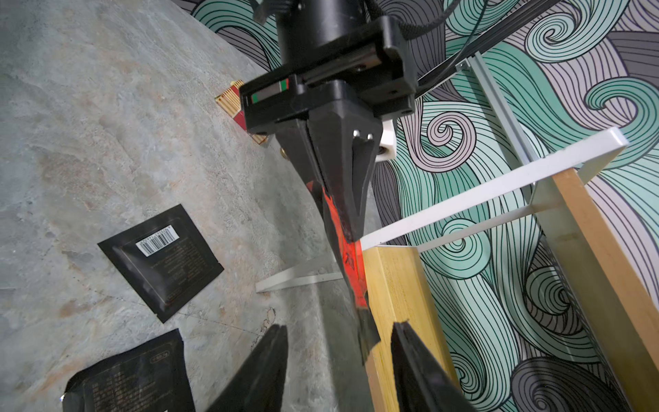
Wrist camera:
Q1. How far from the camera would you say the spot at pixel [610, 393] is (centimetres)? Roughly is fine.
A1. Around 42 cm.

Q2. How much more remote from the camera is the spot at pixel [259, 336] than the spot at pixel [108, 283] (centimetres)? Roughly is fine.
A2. About 9 cm.

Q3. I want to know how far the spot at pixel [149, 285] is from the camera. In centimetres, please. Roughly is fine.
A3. It's 22 cm away.

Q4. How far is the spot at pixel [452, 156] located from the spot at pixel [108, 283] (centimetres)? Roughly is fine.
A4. Approximately 71 cm.

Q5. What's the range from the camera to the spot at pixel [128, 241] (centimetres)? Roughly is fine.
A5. The depth is 22 cm.

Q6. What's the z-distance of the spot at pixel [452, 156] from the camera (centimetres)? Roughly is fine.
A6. The spot at pixel [452, 156] sits about 64 cm away.

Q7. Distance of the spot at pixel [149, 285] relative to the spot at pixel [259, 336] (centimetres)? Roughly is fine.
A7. roughly 14 cm

